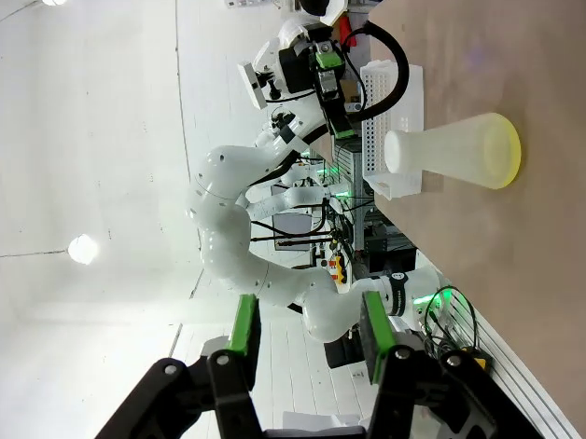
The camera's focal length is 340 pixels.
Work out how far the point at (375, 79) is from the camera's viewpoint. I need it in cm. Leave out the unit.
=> 77.2
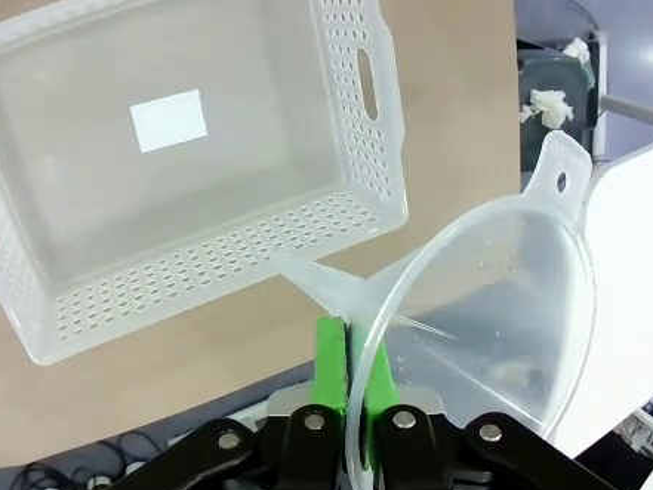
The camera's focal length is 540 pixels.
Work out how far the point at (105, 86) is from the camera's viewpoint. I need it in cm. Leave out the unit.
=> 34.4
